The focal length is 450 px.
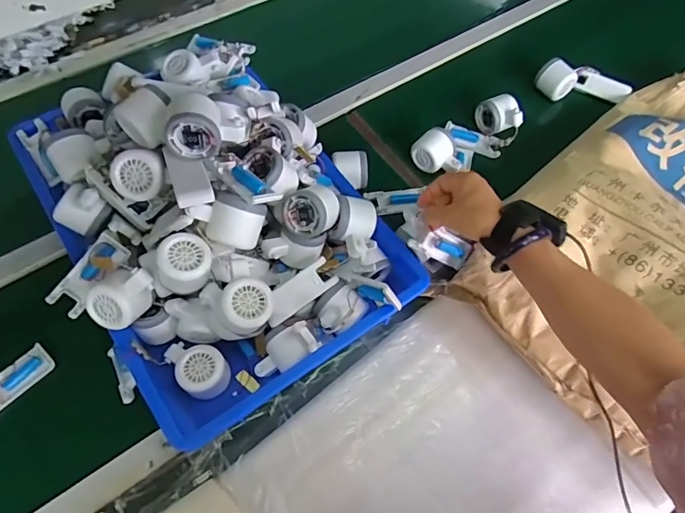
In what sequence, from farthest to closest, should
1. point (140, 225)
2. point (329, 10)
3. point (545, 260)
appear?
point (329, 10)
point (140, 225)
point (545, 260)

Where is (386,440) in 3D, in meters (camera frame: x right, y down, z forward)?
(0.056, 0.236, 0.562)

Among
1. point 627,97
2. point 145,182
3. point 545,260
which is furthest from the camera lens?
point 627,97

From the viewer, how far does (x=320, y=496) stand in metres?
0.527

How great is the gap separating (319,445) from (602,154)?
1.935ft

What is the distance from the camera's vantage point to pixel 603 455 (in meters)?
0.532

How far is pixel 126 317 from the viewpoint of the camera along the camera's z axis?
0.509m

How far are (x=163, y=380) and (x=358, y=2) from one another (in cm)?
98.4

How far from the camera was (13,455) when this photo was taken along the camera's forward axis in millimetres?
630

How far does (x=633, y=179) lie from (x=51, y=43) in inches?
39.85

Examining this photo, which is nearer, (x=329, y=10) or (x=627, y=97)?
(x=627, y=97)

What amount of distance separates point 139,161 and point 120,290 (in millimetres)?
148

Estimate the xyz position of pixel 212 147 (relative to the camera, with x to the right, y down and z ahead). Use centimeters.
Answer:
(-14.5, -12.2, 51.1)

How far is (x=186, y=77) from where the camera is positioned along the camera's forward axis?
2.124 ft

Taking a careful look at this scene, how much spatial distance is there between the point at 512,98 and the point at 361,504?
0.670m

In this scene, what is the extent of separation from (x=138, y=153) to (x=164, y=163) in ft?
0.098

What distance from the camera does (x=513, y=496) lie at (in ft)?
1.757

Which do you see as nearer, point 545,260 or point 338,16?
point 545,260

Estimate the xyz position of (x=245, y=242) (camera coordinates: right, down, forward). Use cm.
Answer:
(-10.9, -1.5, 50.9)

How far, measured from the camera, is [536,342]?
554 mm

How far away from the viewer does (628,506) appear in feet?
1.612

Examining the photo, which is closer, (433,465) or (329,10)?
(433,465)

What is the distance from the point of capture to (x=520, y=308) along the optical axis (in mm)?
561
